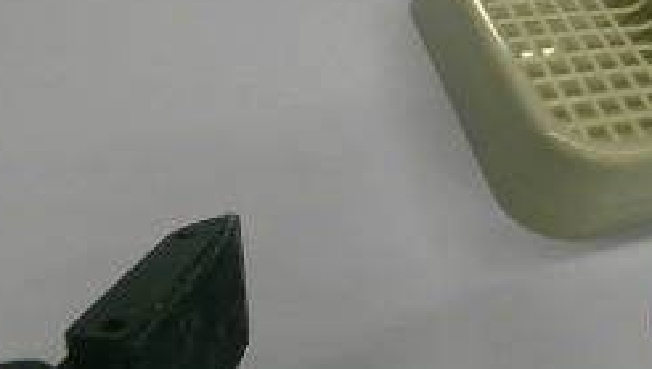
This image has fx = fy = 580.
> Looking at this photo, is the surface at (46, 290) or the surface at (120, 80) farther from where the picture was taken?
The surface at (120, 80)
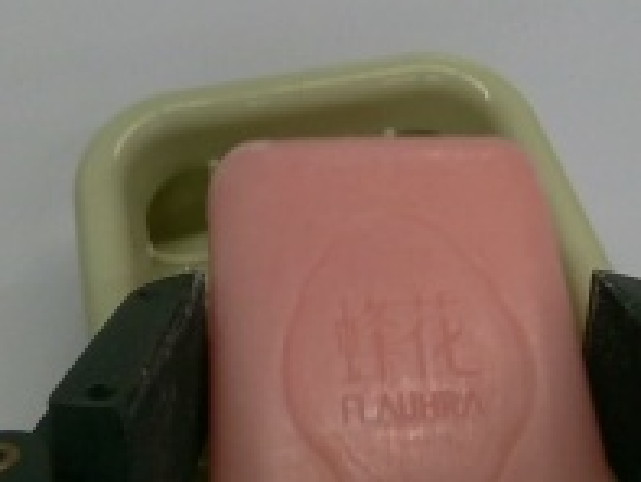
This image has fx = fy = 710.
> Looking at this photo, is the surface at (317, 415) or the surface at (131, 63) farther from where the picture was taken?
The surface at (131, 63)
